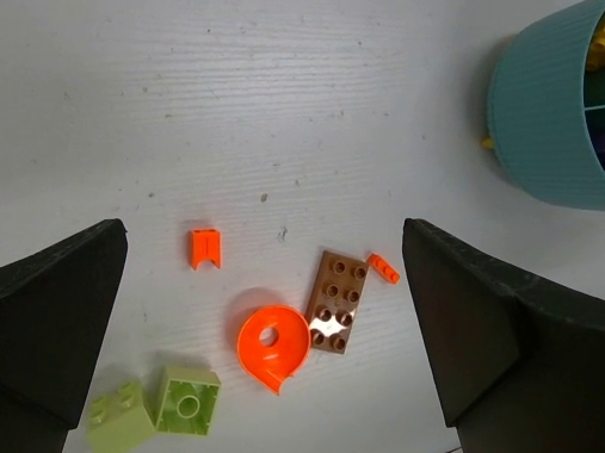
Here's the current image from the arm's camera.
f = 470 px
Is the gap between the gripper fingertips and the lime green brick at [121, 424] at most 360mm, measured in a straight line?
Yes.
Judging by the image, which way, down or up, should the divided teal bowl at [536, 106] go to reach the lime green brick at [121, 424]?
down
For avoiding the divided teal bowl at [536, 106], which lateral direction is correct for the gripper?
left
